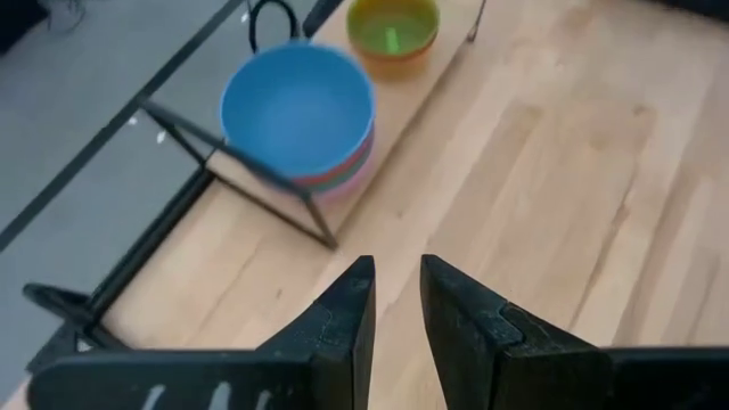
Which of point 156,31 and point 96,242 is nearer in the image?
point 96,242

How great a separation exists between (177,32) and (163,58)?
0.158 metres

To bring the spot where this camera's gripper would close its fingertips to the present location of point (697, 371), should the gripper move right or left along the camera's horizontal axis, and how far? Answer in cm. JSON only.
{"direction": "right", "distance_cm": 2.1}

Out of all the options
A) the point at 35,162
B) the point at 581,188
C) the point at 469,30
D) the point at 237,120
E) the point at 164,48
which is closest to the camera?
the point at 237,120

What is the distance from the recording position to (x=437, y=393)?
16.02 inches

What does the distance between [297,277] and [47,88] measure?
1.951m

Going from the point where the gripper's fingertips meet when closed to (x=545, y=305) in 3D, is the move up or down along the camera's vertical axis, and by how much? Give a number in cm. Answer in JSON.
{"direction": "down", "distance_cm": 9.7}

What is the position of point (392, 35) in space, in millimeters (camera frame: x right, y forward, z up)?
(33, 493, 231)

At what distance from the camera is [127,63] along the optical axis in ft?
5.574

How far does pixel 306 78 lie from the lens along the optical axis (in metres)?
0.400

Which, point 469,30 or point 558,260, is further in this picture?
point 469,30

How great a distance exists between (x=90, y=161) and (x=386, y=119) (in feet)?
5.215

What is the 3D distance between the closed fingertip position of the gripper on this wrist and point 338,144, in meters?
0.305

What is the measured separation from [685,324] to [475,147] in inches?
12.65

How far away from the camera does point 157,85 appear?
1.642 m

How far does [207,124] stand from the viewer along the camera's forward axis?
1555 millimetres

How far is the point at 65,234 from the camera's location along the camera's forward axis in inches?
56.13

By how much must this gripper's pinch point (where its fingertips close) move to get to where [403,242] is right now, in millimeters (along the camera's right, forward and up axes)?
(36, 362, -24)

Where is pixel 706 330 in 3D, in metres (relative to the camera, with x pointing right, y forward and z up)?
(0.387, 0.417, -0.140)

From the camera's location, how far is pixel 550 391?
0.046 meters

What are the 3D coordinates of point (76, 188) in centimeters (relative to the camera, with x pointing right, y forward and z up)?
(-119.1, 149.3, 8.1)

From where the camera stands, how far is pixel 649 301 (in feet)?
1.413

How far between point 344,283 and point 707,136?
0.647 meters

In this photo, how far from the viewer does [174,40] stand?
1.728m

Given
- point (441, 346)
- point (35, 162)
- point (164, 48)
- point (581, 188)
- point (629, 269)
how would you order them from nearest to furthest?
point (441, 346) < point (629, 269) < point (581, 188) < point (35, 162) < point (164, 48)

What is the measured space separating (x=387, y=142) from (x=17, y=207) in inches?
69.14

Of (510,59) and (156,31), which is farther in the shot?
(156,31)
